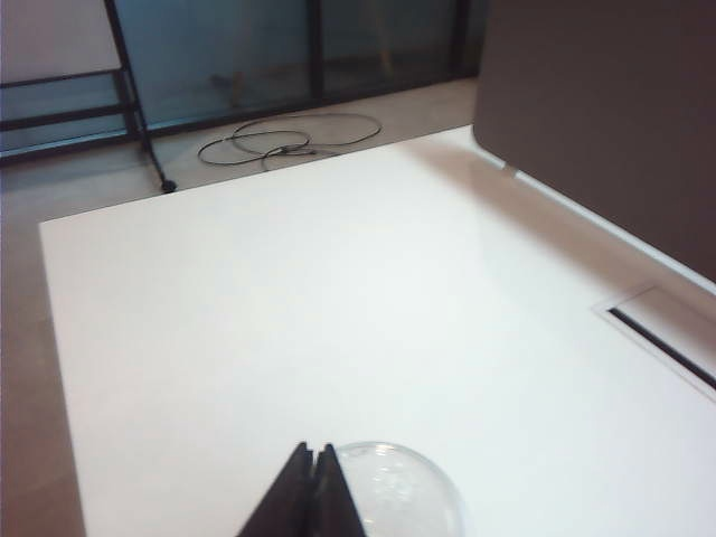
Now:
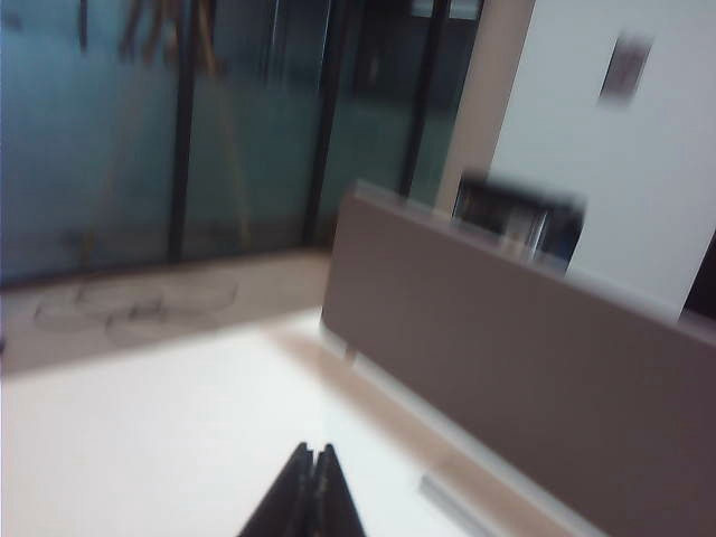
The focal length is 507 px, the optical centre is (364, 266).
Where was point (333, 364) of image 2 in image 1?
[490, 179]
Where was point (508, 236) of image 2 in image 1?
out of view
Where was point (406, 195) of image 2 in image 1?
out of view
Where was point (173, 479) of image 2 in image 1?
[306, 296]
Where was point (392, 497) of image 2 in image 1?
[568, 328]
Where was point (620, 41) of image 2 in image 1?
out of view
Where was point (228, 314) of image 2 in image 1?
hidden
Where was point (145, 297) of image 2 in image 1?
[293, 137]
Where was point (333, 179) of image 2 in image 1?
out of view
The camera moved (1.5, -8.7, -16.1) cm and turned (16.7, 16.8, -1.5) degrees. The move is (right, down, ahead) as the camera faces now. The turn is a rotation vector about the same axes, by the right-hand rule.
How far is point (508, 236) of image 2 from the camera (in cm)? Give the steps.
Same point in image 1: out of view, so can't triangulate
Estimated depth ≈ 132.8 cm
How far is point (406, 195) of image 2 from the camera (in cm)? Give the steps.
Same point in image 1: out of view, so can't triangulate
Estimated depth ≈ 431.9 cm
